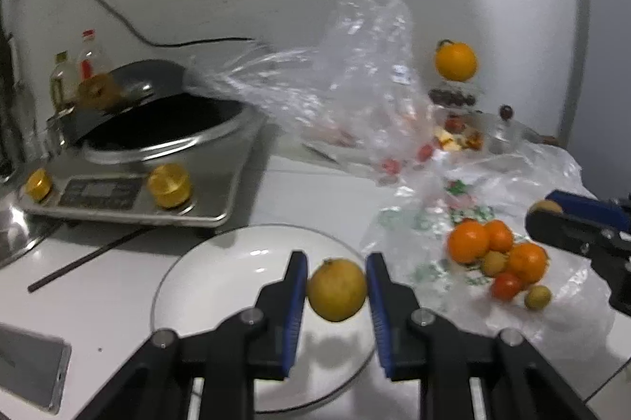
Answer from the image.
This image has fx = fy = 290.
Q: From the camera's view, which side of the orange at (x=468, y=241) faces away from the yellow fruit at (x=337, y=288), right or left, so a sideways reach there won't hit the yellow fruit at (x=337, y=288)? Answer in JSON.
A: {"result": "right"}
Q: Does a rightward nudge carry the white plate at (x=220, y=277) toward the centre or away from the centre of the image? Answer in JSON.
A: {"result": "toward the centre"}
Q: If the orange at (x=468, y=241) and the yellow fruit at (x=337, y=288) swapped places, which one would move leftward in the picture, the yellow fruit at (x=337, y=288) or the orange at (x=468, y=241)? Answer in JSON.
A: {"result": "the orange"}
Q: If I tell someone to run a cable straight from the camera to one object, which needs less cable, the yellow fruit at (x=337, y=288) or the orange at (x=468, y=241)? Answer in JSON.
A: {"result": "the yellow fruit"}
